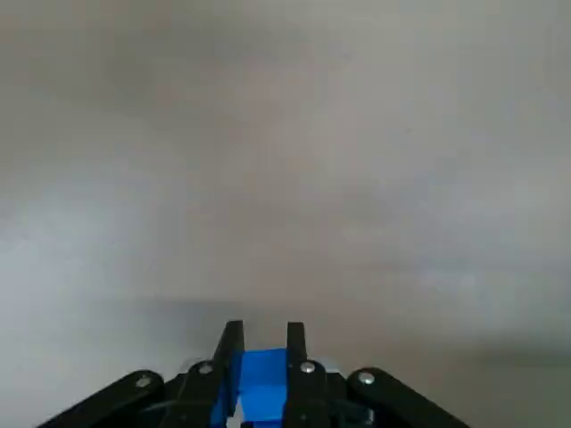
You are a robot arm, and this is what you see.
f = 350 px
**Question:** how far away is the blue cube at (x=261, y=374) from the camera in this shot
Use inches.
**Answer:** 5.1 inches.

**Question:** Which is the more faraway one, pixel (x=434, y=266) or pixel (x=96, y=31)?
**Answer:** Pixel (x=434, y=266).

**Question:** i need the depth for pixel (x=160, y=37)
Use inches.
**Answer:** 7.0 inches.

